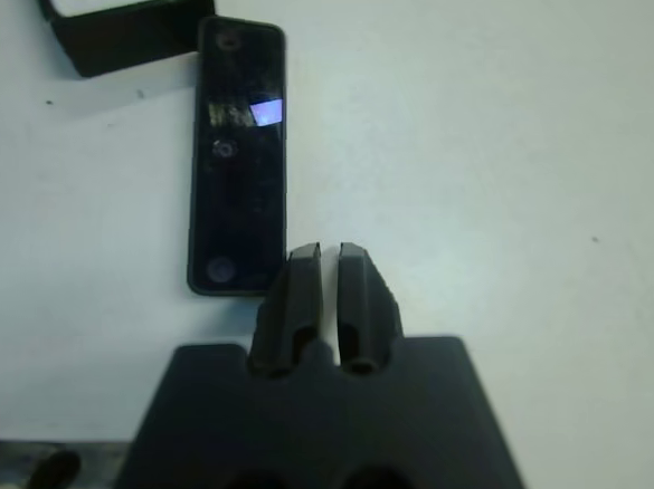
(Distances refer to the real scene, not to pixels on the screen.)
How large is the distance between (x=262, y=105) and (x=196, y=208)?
4.0 centimetres

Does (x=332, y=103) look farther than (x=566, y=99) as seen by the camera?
No

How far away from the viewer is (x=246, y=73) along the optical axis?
0.111 metres

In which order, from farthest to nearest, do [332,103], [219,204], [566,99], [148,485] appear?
1. [566,99]
2. [332,103]
3. [219,204]
4. [148,485]

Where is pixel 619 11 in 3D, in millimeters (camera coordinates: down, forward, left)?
(-127, 180, -159)

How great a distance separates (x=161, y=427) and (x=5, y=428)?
7.9 cm

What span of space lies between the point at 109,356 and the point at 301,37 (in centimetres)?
13.1

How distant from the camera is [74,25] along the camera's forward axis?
0.313ft

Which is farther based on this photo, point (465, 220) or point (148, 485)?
point (465, 220)

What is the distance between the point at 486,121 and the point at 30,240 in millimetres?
171

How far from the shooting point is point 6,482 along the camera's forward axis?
8.1cm

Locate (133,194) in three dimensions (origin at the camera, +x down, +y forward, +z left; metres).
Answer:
(-0.016, 0.108, 0.062)

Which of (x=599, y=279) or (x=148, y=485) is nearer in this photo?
(x=148, y=485)

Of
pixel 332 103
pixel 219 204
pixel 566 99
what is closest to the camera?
pixel 219 204

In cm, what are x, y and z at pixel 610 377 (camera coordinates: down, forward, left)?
(5.5, 13.0, -11.6)

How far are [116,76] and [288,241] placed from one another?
0.080 m

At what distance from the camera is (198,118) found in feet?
0.349

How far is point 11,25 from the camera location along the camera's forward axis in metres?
0.111

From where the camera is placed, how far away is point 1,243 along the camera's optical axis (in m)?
0.097

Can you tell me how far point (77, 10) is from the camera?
0.095 metres

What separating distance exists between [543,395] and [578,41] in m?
0.169

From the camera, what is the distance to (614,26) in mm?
176

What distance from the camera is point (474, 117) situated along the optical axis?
143 mm
